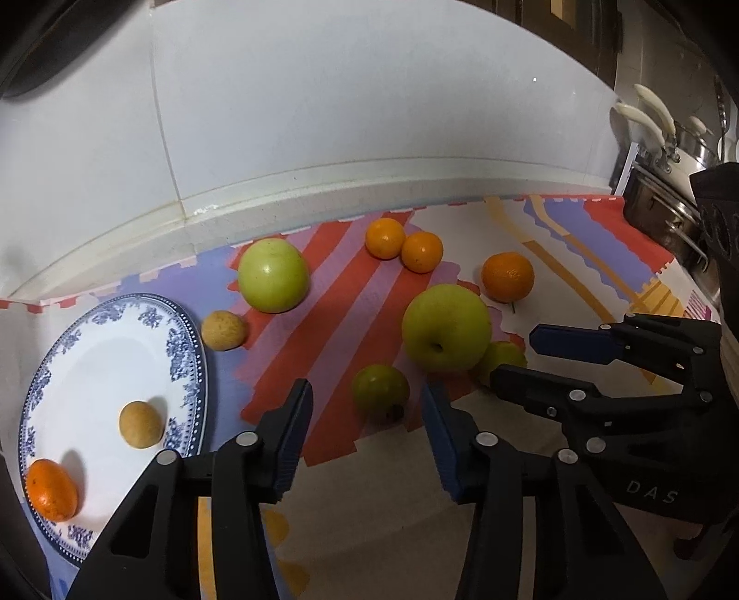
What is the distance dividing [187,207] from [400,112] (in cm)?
20.7

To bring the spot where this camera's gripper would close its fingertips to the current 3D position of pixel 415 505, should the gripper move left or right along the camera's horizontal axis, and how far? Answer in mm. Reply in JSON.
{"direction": "right", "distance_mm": 23}

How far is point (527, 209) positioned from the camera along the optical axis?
30.5 centimetres

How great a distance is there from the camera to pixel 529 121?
246mm

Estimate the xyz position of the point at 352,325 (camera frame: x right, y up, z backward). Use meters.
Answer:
(-0.008, -0.008, -0.181)

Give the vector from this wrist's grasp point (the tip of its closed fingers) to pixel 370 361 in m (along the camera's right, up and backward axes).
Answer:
(0.003, 0.007, -0.032)

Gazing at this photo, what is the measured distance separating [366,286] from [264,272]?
0.248 feet

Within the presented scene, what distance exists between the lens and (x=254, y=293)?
0.547 ft

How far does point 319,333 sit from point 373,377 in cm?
6.0

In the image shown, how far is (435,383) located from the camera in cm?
11.0

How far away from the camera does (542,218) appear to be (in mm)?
302

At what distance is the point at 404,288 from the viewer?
0.676ft

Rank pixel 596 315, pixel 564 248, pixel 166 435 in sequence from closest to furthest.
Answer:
pixel 166 435 → pixel 596 315 → pixel 564 248

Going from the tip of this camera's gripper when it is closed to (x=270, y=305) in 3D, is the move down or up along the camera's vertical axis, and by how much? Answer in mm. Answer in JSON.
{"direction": "up", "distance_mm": 40}

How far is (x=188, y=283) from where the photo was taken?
0.20m

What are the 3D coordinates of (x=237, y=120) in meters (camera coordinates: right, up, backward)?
(-0.100, 0.151, -0.167)

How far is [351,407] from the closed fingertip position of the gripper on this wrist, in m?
0.02

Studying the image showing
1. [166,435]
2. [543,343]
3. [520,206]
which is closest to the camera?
[166,435]

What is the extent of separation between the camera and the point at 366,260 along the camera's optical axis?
0.745ft

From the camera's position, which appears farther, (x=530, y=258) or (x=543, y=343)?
(x=530, y=258)

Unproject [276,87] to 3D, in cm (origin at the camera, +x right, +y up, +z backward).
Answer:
(-6.9, 17.5, -15.9)

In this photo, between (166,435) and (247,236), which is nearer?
(166,435)

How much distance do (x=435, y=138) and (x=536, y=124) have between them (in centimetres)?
16.1

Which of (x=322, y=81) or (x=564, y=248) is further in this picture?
(x=564, y=248)

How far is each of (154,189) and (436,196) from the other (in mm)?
272

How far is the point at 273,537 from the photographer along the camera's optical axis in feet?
0.31

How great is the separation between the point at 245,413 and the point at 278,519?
0.06 m
